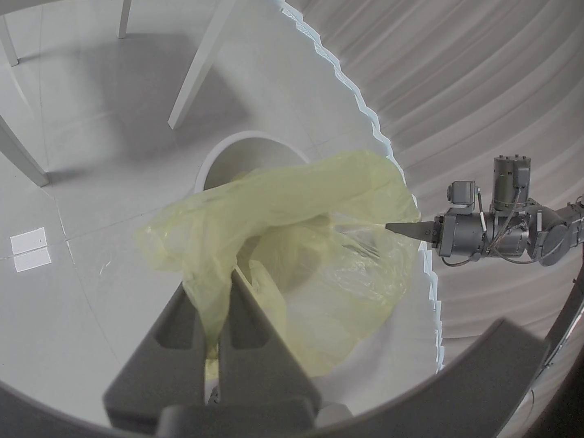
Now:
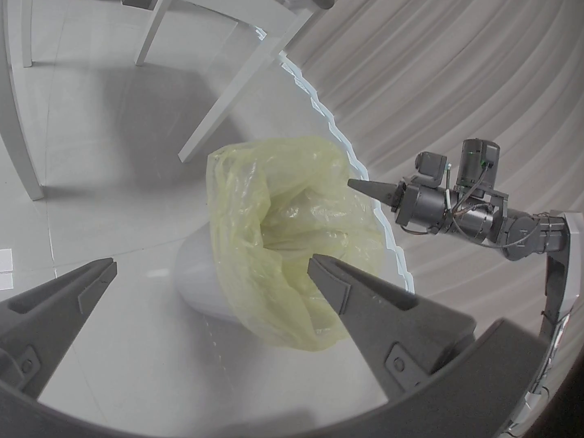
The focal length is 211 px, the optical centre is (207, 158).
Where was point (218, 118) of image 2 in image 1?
[195, 84]
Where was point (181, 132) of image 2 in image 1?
[170, 99]
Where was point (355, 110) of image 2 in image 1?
[361, 54]
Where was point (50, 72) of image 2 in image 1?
[36, 65]
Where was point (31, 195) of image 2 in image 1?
[38, 183]
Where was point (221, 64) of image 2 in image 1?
[210, 20]
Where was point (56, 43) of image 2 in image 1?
[37, 34]
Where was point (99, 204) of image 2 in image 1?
[98, 180]
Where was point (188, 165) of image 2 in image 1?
[178, 130]
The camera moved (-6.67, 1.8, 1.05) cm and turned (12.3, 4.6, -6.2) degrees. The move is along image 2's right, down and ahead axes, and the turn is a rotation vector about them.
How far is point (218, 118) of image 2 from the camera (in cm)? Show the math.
Same point in image 1: (195, 84)
Lens distortion: small
With the camera's turn undone = (195, 84) rotated by (-12.3, -4.6, 6.2) degrees = (184, 130)
Disparity in x = 184 − 218 = -34 px
Pixels from centre = 184 − 207 = -23 px
Depth = (focal length × move right − pixels from centre × move ahead) / disparity = (211 × (-6.67) − (-23) × 1.05) / (-34) = (-1407.37 − (-24.15)) / (-34) = -1383.22 / (-34) = 40.7 cm
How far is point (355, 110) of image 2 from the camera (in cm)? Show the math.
Same point in image 1: (361, 54)
Lens distortion: too large to triangulate
Depth by eye ≈ 115.3 cm
